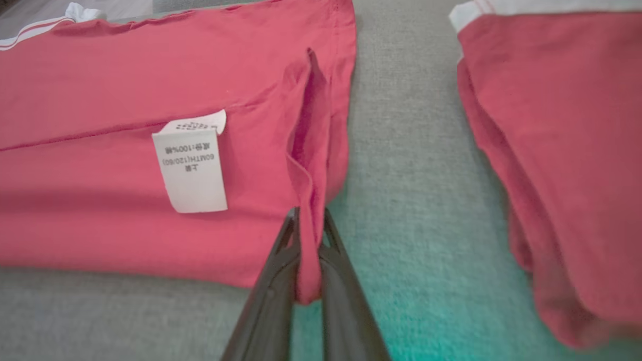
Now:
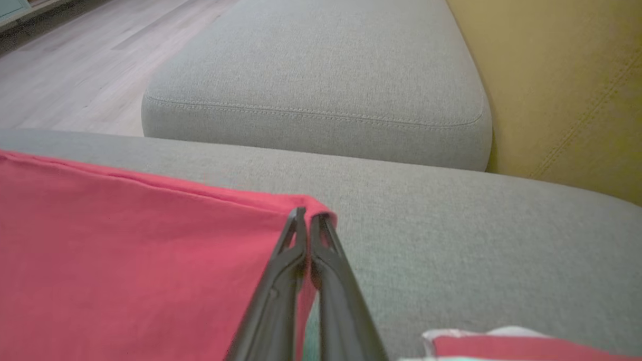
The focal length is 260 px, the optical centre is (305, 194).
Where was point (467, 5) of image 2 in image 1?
out of view
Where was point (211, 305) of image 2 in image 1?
[279, 54]
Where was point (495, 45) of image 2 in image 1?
out of view
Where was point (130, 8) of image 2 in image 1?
out of view
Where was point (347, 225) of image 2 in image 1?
[383, 12]
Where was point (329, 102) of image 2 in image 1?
out of view
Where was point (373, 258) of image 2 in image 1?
[410, 24]
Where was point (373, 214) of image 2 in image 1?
[404, 5]
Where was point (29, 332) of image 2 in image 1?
[124, 97]
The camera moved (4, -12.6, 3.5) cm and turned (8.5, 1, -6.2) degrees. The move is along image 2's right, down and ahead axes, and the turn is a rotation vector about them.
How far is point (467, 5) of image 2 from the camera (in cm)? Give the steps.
In image 1: out of view, so can't triangulate
Depth ≈ 55.4 cm
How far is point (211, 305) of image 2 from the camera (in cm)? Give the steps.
In image 1: (279, 54)
Lens distortion: small
Corrected for the turn = (279, 54) rotated by (-8.5, -1, 6.2) degrees = (289, 98)
Disparity in y = 98 − 305 = -207 px
Pixels from centre = 98 − 194 = -96 px
Depth = (focal length × move down − pixels from centre × move ahead) / disparity = (260 × (-12.6) − (-96) × 3.5) / (-207) = (-3276 − (-336)) / (-207) = -2940 / (-207) = 14.2 cm
